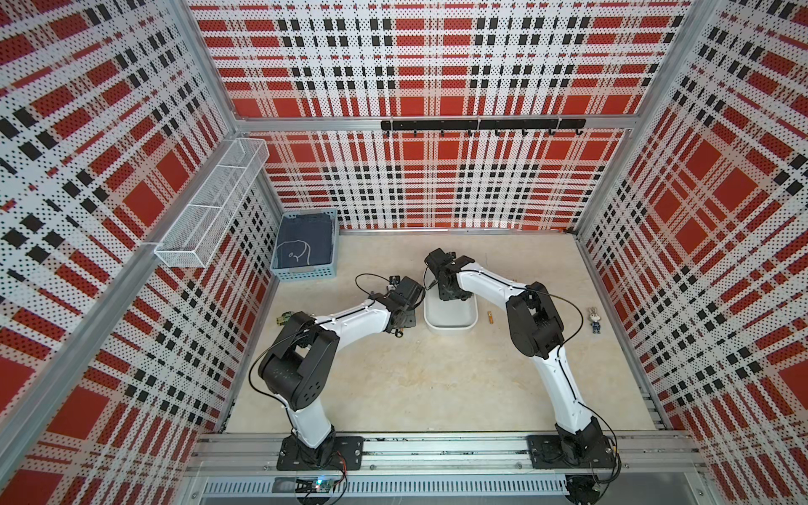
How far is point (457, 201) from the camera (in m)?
1.201
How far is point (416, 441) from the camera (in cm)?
77.7
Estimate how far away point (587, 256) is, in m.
1.216
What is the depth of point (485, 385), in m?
0.860
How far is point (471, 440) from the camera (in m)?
0.778
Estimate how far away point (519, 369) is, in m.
0.888
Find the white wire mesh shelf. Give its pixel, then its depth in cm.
(192, 241), 69.4 cm
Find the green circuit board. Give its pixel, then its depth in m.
(317, 484), 0.705 m
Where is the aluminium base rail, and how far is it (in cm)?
(397, 470), 74.4 cm
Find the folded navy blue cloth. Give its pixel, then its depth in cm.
(304, 240), 109.8 cm
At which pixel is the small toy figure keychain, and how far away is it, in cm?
(594, 317), 96.2 cm
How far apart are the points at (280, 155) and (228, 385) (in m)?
0.727
